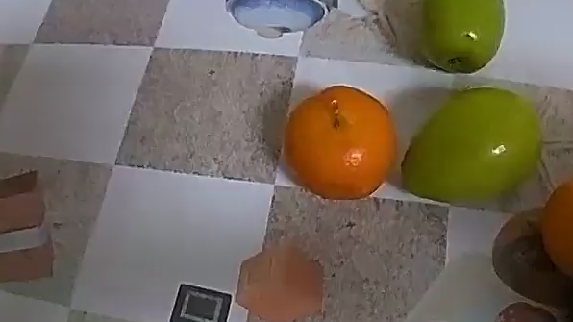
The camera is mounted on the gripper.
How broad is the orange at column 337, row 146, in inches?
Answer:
1.5 in
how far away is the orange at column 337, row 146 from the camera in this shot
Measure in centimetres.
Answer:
19.3 cm
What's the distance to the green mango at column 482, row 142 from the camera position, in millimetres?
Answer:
185 mm
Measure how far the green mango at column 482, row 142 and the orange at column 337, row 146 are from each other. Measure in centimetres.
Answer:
4.9 cm
